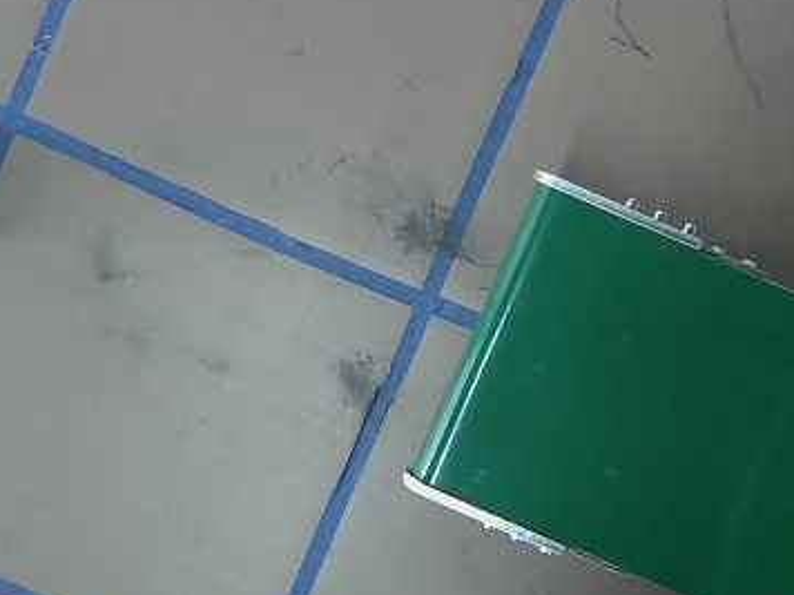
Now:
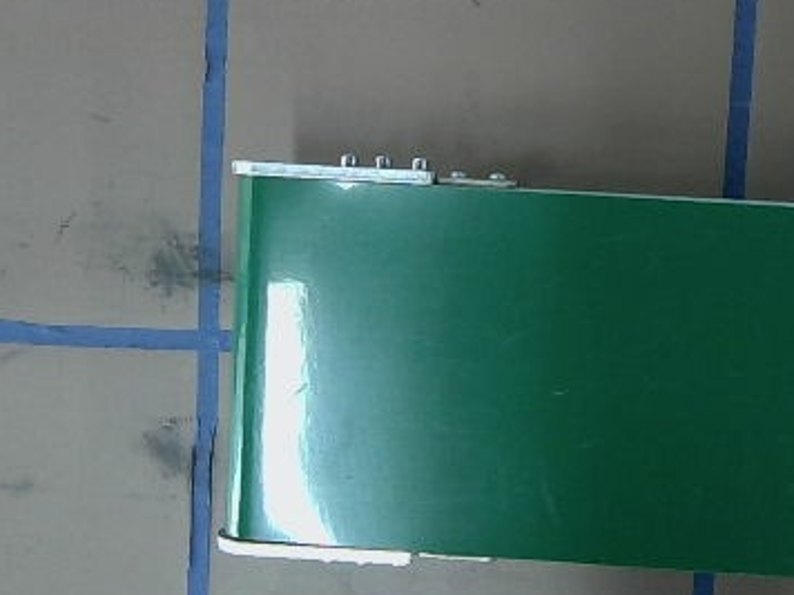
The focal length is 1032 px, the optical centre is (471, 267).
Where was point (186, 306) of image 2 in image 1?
[419, 267]
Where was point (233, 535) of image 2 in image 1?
[418, 475]
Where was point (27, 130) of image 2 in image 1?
[341, 69]
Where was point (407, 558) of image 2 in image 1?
[560, 549]
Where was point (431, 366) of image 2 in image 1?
[640, 399]
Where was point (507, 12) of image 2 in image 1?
[782, 123]
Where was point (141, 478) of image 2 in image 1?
[323, 396]
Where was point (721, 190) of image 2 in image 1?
out of view
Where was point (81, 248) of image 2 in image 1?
[348, 185]
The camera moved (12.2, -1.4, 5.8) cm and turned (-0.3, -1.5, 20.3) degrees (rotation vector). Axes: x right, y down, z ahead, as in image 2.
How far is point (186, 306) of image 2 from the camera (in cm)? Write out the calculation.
Match in image 1: (419, 267)
Lens distortion: small
Without the rotation = (419, 267) rotated by (0.3, 1.5, -20.3) degrees = (448, 275)
Shift in x = 448 - 186 = 262 px
Pixels from centre = 448 - 471 = -23 px
Depth = (focal length × move right - pixels from centre × move ahead) / shift = (1032 × 12.2 - (-23) × 5.8) / 262 = (12590.4 - (-133.4)) / 262 = 12723.8 / 262 = 48.6 cm
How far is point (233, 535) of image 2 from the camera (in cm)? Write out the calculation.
Match in image 1: (418, 475)
Lens distortion: small
Without the rotation = (418, 475) rotated by (0.3, 1.5, -20.3) degrees = (519, 470)
Shift in x = 519 - 233 = 286 px
Pixels from centre = 519 - 471 = 48 px
Depth = (focal length × move right - pixels from centre × move ahead) / shift = (1032 × 12.2 - 48 × 5.8) / 286 = (12590.4 - 278.4) / 286 = 12312 / 286 = 43.0 cm
